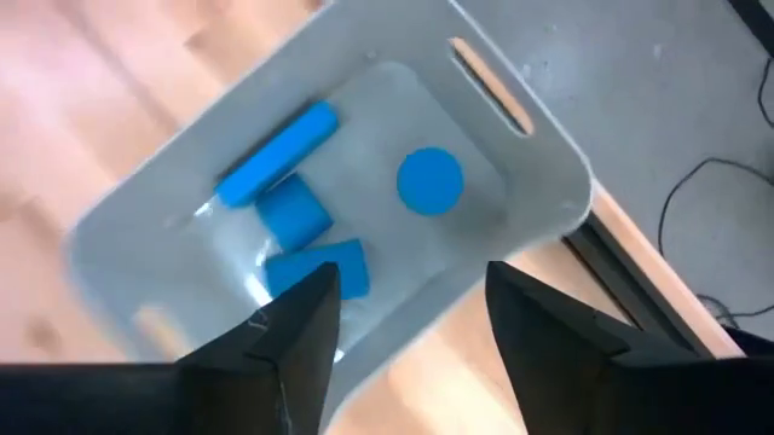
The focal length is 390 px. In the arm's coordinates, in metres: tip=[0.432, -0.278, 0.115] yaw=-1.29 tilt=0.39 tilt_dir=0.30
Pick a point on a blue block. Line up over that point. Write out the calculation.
Blue block: at (296, 140)
Going straight down, the gripper lands at: (404, 253)
Gap right in the picture ≈ -0.058 m
Gap up in the picture ≈ 0.060 m
Picture right, in the arm's axes = (cos(yaw), sin(yaw)) = (cos(-1.29), sin(-1.29)) = (0.277, -0.961)
Picture up, in the arm's axes = (-sin(yaw), cos(yaw)) = (0.961, 0.277)
Move = gap right × picture right + gap up × picture up = -0.058 × (0.277, -0.961) + 0.060 × (0.961, 0.277) = (0.042, 0.072) m
New position = tip + move = (0.432, -0.278) + (0.042, 0.072) = (0.474, -0.206) m
Length of the move = √(0.042² + 0.072²) = 0.083 m
Already lined up (within 0.02 m)? 0.083 ≥ 0.02, so no
